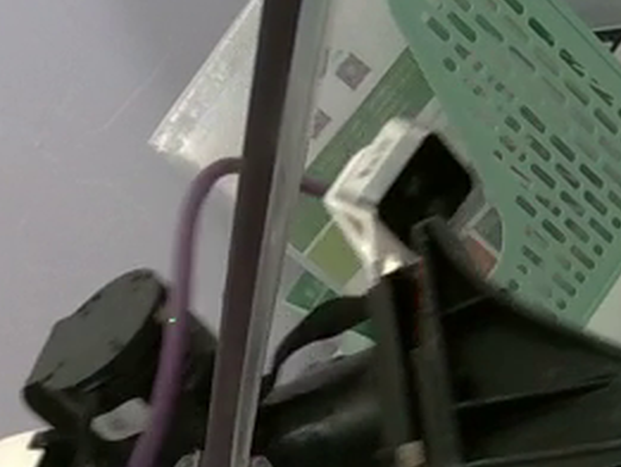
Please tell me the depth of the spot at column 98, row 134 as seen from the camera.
0.922 m
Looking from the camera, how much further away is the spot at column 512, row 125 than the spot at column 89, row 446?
0.320 m
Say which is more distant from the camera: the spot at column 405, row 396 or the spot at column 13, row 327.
The spot at column 13, row 327
